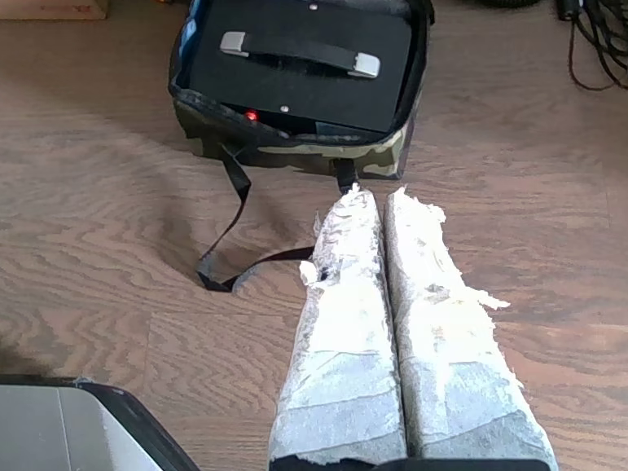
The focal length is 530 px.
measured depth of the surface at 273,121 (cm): 63.2
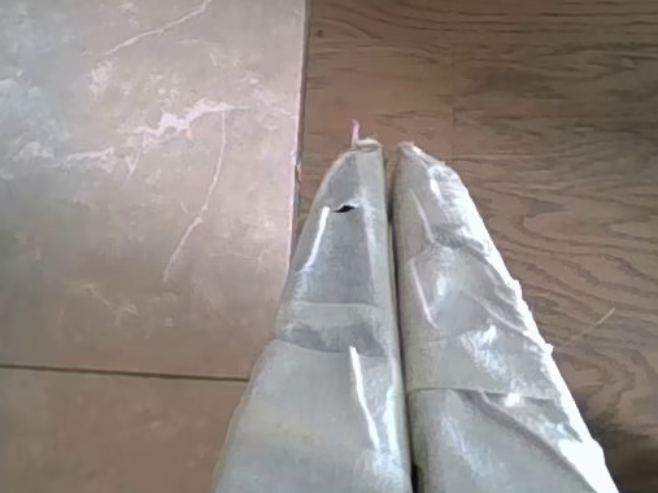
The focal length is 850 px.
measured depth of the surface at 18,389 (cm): 65.6
